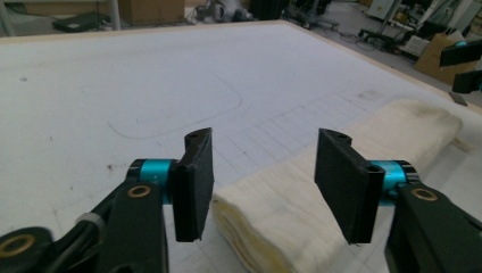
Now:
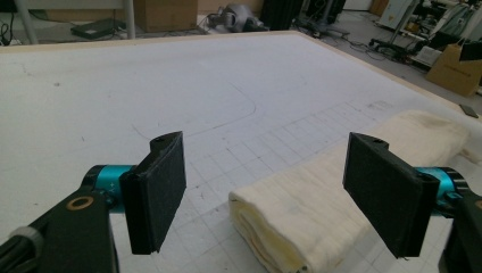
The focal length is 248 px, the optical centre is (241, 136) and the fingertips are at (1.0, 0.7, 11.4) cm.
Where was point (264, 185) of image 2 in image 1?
[248, 184]
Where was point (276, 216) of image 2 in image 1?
[261, 218]
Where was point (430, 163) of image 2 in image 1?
[422, 153]
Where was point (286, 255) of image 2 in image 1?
[271, 260]
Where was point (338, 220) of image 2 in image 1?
[328, 219]
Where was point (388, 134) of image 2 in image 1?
[379, 125]
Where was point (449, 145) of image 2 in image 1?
[441, 134]
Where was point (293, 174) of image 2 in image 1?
[280, 170]
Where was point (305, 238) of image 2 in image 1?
[291, 242]
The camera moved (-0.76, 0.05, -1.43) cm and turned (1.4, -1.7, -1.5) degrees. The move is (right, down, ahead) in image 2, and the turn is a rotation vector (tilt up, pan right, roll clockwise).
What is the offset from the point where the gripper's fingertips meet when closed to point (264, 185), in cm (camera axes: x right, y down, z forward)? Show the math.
Same point in image 1: (248, 184)
Lens distortion: small
Corrected for the turn = (248, 184) rotated by (-1.4, 1.7, 1.5) degrees = (254, 191)
Disparity in x = 254 - 264 = -10 px
Pixels from centre = 254 - 241 = 13 px
Depth = (focal length * move right - pixels from centre * move ahead) / disparity = (248 * (-0.76) - 13 * (-1.43)) / (-10) = (-188.48 - (-18.59)) / (-10) = -169.89 / (-10) = 17.0 cm
Right of the camera = (x - centre x) * depth / focal length = (264 - 241) * 17.0 / 248 = 1.6 cm
Down from the camera = (y - centre y) * depth / focal length = (185 - 136) * 17.0 / 248 = 3.4 cm
Offset = (right, down, depth) - fingertips = (1.6, 3.4, 17.0) - (1.0, 0.7, 11.4) = (0.6, 2.7, 5.6) cm
Would the fingertips close on that exact spot? no
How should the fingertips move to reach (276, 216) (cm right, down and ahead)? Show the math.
Same point in image 1: (261, 218)
Lens distortion: small
Corrected for the turn = (261, 218) rotated by (-1.4, 1.7, 1.5) degrees = (266, 226)
Disparity in x = 266 - 276 = -10 px
Pixels from centre = 266 - 241 = 25 px
Depth = (focal length * move right - pixels from centre * move ahead) / disparity = (248 * (-0.76) - 25 * (-1.43)) / (-10) = (-188.48 - (-35.75)) / (-10) = -152.73 / (-10) = 15.3 cm
Right of the camera = (x - centre x) * depth / focal length = (276 - 241) * 15.3 / 248 = 2.2 cm
Down from the camera = (y - centre y) * depth / focal length = (216 - 136) * 15.3 / 248 = 4.9 cm
Offset = (right, down, depth) - fingertips = (2.2, 4.9, 15.3) - (1.0, 0.7, 11.4) = (1.2, 4.2, 3.9) cm
Would the fingertips close on that exact spot? no
